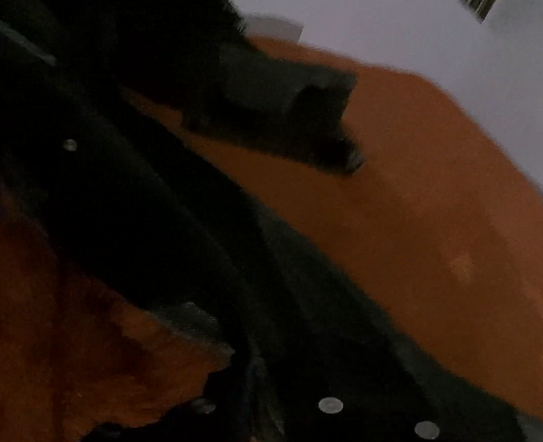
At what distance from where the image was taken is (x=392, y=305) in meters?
0.223

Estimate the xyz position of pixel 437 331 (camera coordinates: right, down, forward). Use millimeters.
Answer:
(141, 89, 223)

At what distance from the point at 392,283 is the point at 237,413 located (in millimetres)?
199

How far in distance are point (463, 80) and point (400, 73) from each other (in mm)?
413

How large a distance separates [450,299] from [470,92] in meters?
1.254

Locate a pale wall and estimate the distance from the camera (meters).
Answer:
[468,53], 1.007 meters

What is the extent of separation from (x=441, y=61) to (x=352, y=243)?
117.0cm

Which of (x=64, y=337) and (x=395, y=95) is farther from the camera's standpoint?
(x=395, y=95)

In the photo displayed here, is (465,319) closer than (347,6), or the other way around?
(465,319)

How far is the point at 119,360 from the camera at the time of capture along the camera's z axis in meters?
0.135

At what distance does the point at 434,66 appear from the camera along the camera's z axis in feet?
3.303

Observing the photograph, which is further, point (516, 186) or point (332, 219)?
point (516, 186)

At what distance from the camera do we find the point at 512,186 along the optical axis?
2.125ft

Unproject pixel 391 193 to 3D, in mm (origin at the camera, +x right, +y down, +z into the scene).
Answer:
(138, -35, 342)

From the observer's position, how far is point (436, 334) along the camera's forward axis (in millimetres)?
220

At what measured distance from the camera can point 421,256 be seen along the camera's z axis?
28.0 centimetres

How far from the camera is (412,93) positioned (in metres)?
0.795

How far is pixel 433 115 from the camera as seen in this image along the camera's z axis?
0.718 meters
